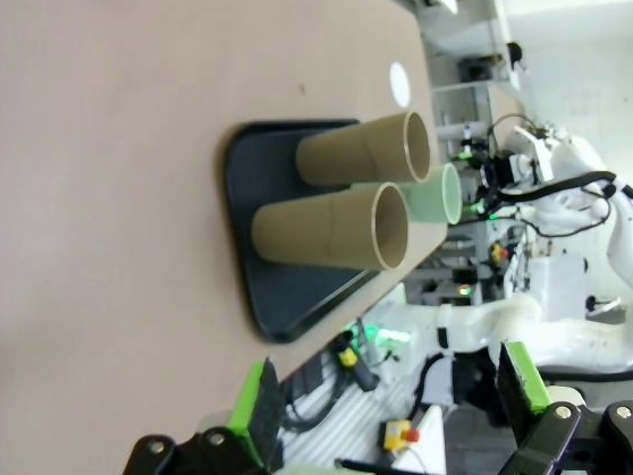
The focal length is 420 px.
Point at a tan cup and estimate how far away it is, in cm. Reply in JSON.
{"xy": [351, 228], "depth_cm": 37.2}
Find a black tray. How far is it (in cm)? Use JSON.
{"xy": [289, 296], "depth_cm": 50.1}
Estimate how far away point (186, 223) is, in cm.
37.4
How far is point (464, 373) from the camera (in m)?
2.620
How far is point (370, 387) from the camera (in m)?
0.865
